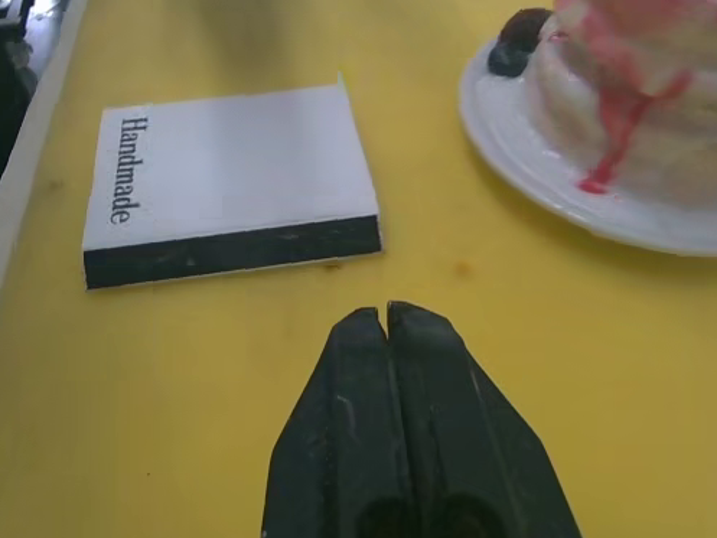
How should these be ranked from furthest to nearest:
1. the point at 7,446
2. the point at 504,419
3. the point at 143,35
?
the point at 143,35 > the point at 7,446 > the point at 504,419

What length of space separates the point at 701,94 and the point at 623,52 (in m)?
0.020

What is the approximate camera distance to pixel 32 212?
0.172 meters

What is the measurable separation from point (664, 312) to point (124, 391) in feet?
0.463

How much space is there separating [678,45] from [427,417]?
0.374ft

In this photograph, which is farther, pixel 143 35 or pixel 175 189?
pixel 143 35

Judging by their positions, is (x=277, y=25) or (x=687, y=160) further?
(x=277, y=25)

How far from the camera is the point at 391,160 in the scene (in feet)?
0.602

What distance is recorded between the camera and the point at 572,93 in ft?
0.507

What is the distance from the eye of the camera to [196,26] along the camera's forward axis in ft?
0.766

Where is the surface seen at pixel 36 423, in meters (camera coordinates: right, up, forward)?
(-0.077, -0.037, 0.129)

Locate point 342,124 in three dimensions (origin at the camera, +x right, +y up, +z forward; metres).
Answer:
(-0.005, 0.049, 0.189)

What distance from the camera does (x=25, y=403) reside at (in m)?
0.132

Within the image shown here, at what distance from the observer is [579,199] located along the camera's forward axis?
0.155m

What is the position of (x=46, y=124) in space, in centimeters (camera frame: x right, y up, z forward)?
(-11.8, 5.5, 20.6)

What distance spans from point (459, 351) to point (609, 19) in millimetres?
106

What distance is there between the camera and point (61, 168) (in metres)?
0.185

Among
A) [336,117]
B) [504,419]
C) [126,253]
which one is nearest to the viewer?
[504,419]

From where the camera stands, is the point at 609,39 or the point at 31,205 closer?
the point at 609,39

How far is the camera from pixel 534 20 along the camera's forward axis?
0.180 metres

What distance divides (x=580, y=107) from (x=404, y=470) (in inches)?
4.96

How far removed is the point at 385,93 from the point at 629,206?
0.311ft

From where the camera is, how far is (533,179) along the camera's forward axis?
0.162m
